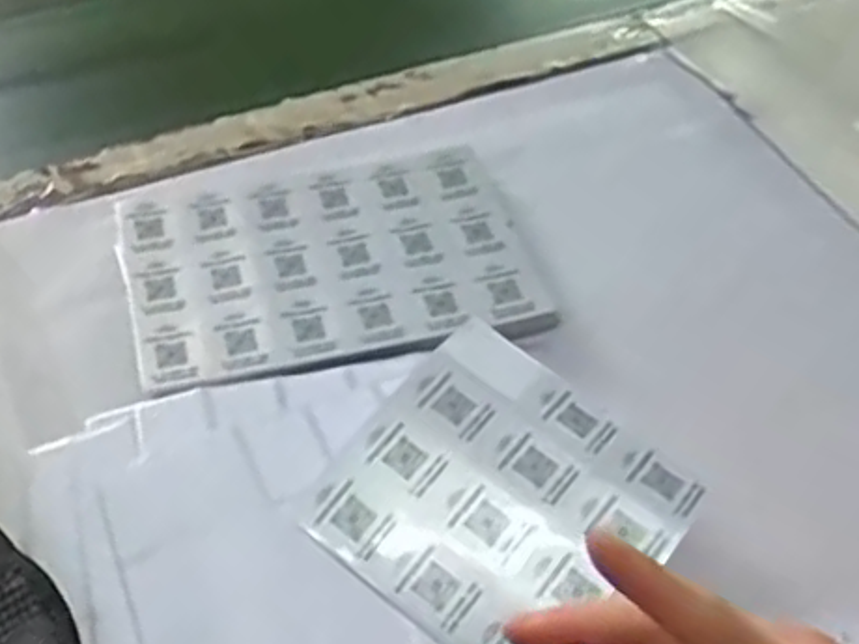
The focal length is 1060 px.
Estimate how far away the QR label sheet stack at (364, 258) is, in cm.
55.7
